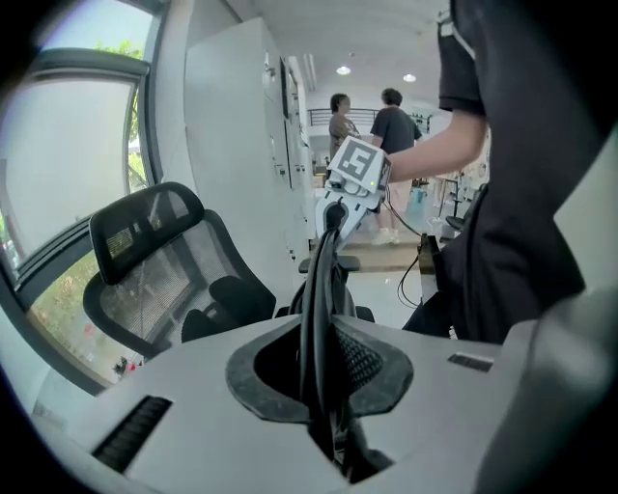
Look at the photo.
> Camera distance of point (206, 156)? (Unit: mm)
About 514 mm from the camera.
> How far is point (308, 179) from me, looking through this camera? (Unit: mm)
Point (308, 179) sits about 1445 mm away.
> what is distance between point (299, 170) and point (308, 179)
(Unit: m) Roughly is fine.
I get 0.36 m.
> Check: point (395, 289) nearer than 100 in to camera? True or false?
true
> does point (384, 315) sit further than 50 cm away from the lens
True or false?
true
